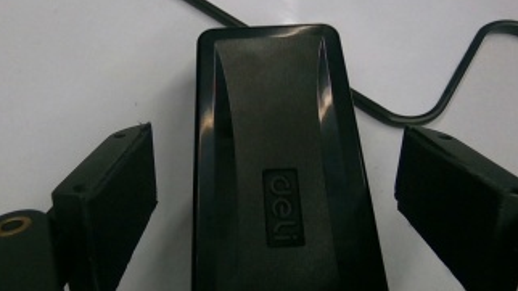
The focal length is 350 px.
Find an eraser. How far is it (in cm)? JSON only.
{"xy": [282, 171], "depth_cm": 10.0}
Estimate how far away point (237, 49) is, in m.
0.12
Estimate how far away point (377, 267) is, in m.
0.09
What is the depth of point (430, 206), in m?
0.08
